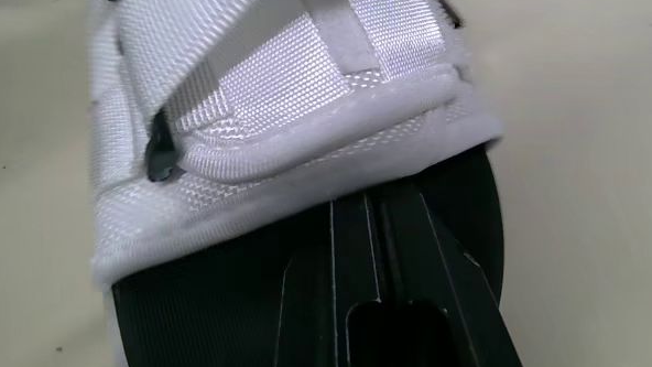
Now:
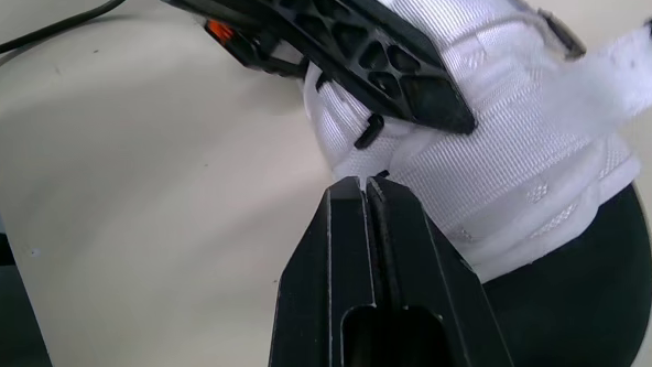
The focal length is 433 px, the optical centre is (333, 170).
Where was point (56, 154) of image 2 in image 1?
out of view
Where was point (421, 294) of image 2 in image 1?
on the gripper
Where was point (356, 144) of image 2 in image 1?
moved
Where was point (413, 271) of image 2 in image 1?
on the gripper
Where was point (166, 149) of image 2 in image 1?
out of view
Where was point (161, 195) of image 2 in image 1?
out of view
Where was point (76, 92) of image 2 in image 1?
out of view
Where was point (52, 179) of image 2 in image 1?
out of view
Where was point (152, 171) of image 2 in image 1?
out of view
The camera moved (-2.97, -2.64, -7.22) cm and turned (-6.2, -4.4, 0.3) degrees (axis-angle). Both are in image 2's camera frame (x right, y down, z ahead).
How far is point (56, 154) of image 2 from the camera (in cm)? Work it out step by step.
Same point in image 1: out of view, so can't triangulate
Depth by eye ≈ 22.9 cm
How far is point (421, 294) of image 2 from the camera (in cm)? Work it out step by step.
Same point in image 1: it moves with the camera, so can't triangulate
Depth by eye ≈ 6.1 cm
